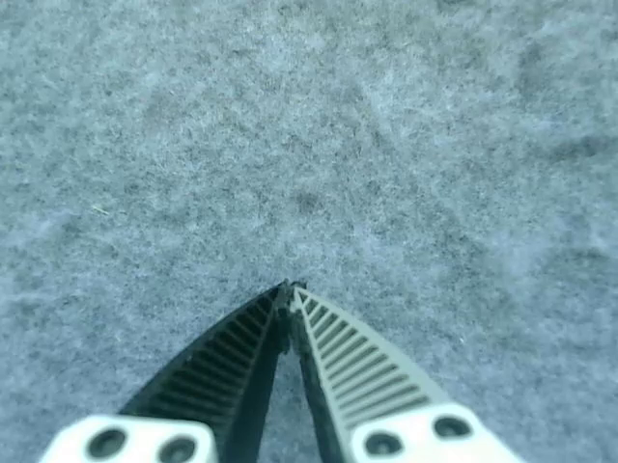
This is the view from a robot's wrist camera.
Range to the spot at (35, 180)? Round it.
14 cm
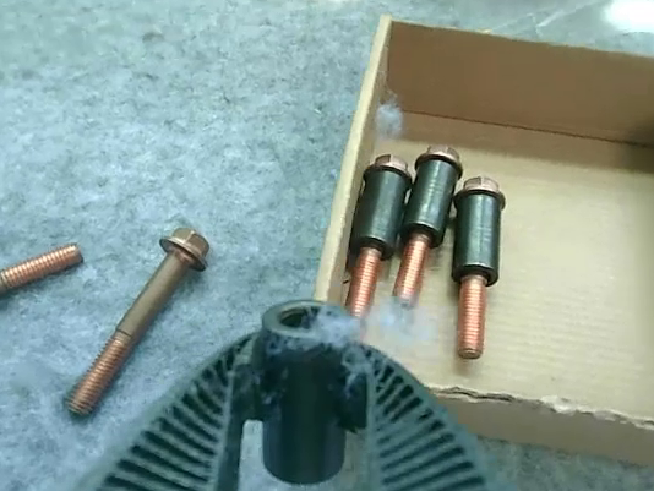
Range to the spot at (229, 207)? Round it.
24 cm
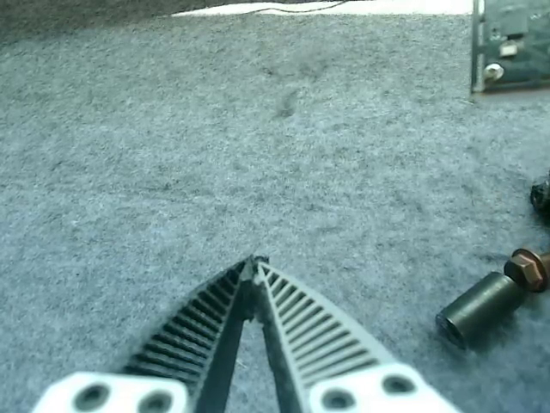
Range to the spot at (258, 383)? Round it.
18 cm
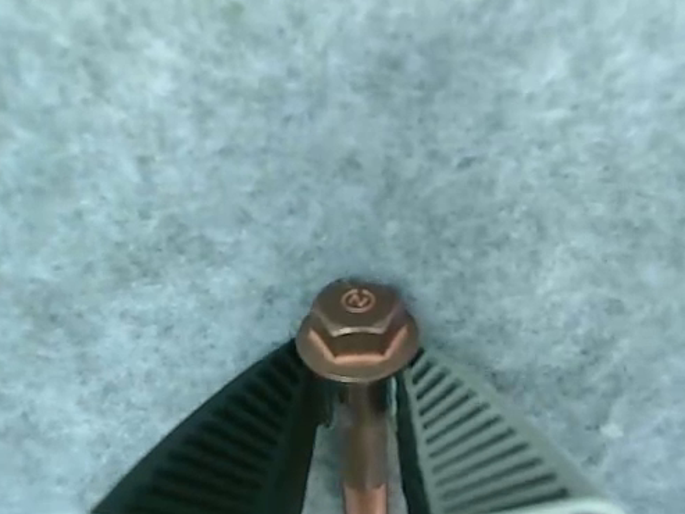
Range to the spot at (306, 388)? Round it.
11 cm
